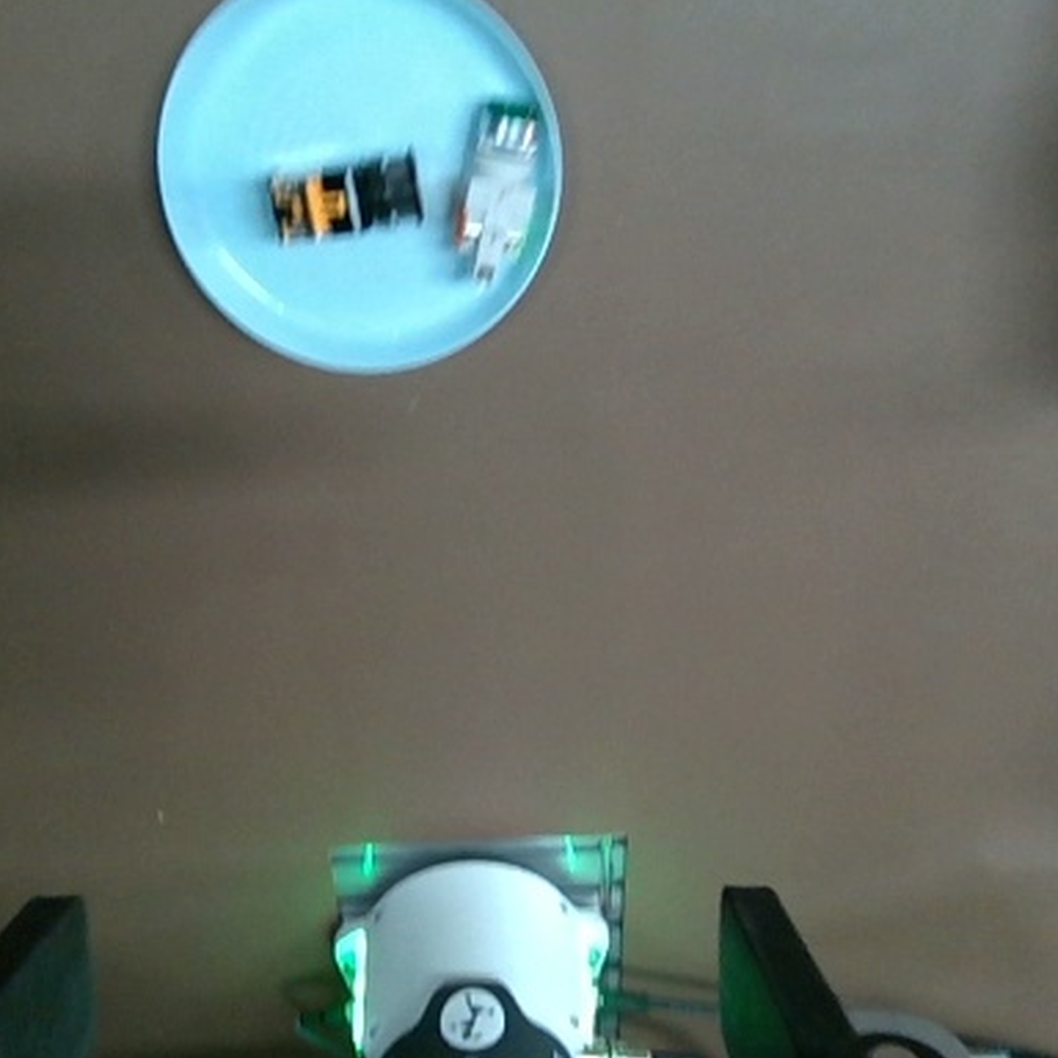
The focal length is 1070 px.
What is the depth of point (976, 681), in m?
0.66
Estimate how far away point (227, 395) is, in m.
0.56
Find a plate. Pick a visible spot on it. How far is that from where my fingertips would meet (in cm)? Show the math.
Where the fingertips would meet: pixel (413, 913), depth ≈ 16.4 cm
Plate: pixel (351, 56), depth ≈ 48.2 cm
Ahead = object depth − fingertip depth = 48.2 − 16.4 = 31.8 cm
Right of the fingertips ≈ -4.8 cm
Down from the fingertips ≈ -26.8 cm
Distance = √(ahead² + right² + down²) = √(31.8² + (-4.8)² + (-26.8)²) = 41.9 cm
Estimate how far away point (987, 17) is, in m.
0.48
